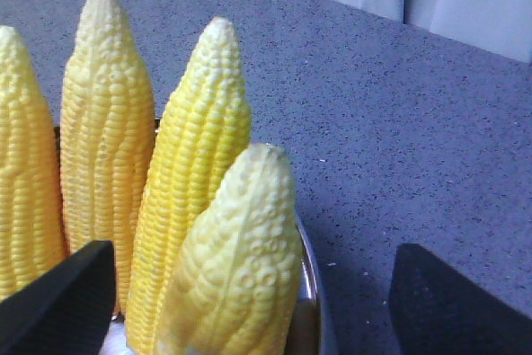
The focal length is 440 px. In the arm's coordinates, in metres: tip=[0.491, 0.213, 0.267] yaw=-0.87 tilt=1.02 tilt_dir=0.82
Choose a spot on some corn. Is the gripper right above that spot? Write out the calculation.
Corn: at (17, 237)
Going straight down, the gripper lands at: (266, 292)
Gap right in the picture ≈ -0.131 m
Gap up in the picture ≈ 0.054 m
Picture right, in the arm's axes = (cos(yaw), sin(yaw)) = (cos(-0.87), sin(-0.87)) = (0.645, -0.764)
Picture up, in the arm's axes = (-sin(yaw), cos(yaw)) = (0.764, 0.645)
Move = gap right × picture right + gap up × picture up = -0.131 × (0.645, -0.764) + 0.054 × (0.764, 0.645) = (-0.043, 0.135) m
New position = tip + move = (0.491, 0.213) + (-0.043, 0.135) = (0.448, 0.348) m
Distance to move = √((-0.043)² + 0.135²) = 0.142 m
Lined up (within 0.02 m)? 0.142 ≥ 0.02, so no
